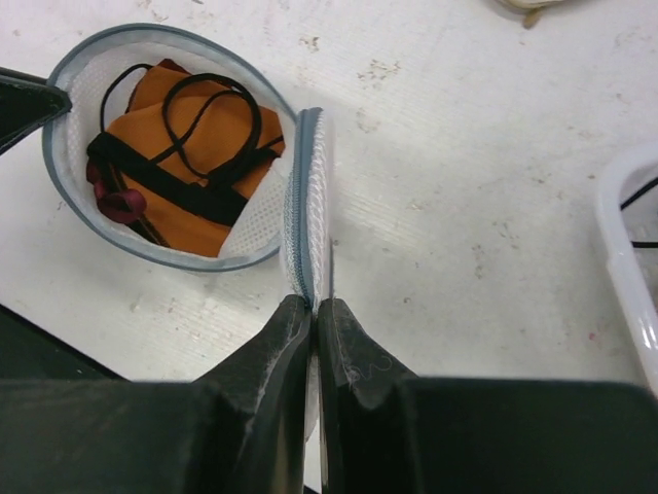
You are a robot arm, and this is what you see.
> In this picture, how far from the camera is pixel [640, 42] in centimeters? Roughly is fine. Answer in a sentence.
Pixel [640, 42] sits 38 centimeters from the camera.
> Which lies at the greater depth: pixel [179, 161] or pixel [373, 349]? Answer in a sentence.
Between pixel [179, 161] and pixel [373, 349], the one lying at greater depth is pixel [179, 161].
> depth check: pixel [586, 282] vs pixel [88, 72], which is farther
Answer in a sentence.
Of pixel [586, 282] and pixel [88, 72], the one with the larger depth is pixel [586, 282].
